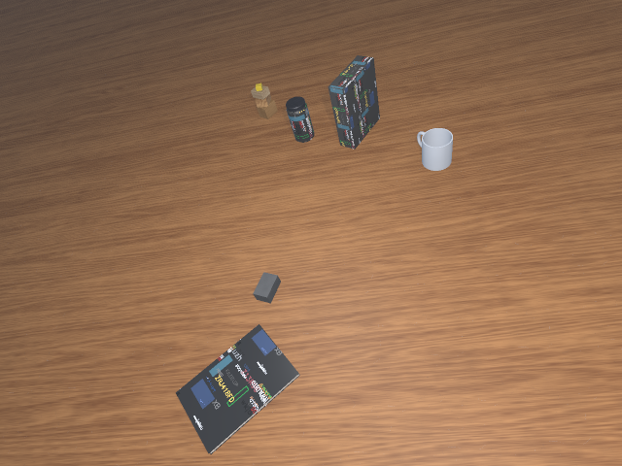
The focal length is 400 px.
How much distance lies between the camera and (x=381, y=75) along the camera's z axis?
1517mm

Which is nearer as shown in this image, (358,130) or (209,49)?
(358,130)

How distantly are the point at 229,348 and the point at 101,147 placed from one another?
44.76 inches

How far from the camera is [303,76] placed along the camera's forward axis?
1632 mm

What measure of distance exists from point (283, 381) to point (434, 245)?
1.608 ft

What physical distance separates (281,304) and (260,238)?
23.0cm

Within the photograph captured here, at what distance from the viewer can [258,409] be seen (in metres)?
0.849

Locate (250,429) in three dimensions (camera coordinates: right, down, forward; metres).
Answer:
(-0.126, 0.408, 0.838)

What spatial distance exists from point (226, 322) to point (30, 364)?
0.542 meters

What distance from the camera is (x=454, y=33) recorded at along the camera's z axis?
1.582m

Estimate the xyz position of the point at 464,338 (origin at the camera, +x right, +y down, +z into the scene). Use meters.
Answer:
(0.324, 0.223, 0.856)

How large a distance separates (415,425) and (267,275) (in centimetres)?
47.9

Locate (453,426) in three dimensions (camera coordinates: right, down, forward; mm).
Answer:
(268, 365, 761)

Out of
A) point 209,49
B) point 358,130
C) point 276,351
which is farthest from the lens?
point 209,49

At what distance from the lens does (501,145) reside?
1.169m

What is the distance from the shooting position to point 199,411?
87.3cm

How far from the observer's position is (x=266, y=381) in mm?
882

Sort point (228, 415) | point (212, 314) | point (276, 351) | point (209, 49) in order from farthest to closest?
point (209, 49) → point (212, 314) → point (276, 351) → point (228, 415)

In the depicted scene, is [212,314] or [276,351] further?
[212,314]

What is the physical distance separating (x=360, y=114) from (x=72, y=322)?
3.359ft

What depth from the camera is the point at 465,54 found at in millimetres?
1479

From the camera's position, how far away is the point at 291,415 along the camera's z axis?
838 mm
